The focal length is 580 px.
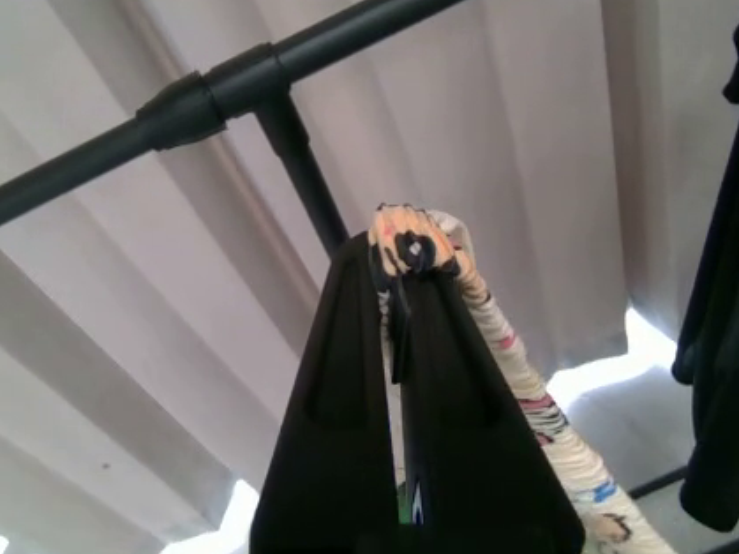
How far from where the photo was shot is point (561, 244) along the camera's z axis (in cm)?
99.6

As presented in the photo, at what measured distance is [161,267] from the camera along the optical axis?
0.842 metres

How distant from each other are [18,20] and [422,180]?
21.54 inches

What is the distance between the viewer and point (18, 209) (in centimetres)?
35.7

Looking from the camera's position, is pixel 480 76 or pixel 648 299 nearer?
pixel 480 76

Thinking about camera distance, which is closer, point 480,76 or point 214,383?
point 480,76

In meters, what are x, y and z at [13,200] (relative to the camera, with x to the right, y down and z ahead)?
(-0.234, -0.050, 0.359)

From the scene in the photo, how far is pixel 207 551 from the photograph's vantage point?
4.224 feet

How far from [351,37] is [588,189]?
67.3cm

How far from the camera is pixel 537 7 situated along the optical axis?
0.719 meters

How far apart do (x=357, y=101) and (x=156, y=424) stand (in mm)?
711

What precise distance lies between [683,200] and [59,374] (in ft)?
3.595

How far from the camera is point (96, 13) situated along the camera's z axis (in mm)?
616

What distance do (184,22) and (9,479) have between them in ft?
2.891

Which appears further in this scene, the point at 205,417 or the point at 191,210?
the point at 205,417

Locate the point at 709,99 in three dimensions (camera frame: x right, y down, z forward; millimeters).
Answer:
(516, -271, 901)

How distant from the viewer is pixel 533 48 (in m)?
0.753

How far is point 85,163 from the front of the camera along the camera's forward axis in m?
0.356

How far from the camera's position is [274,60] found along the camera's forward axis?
1.171 ft

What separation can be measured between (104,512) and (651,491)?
3.511 feet

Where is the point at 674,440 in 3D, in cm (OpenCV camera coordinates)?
(59.5, 31.9, 117.1)
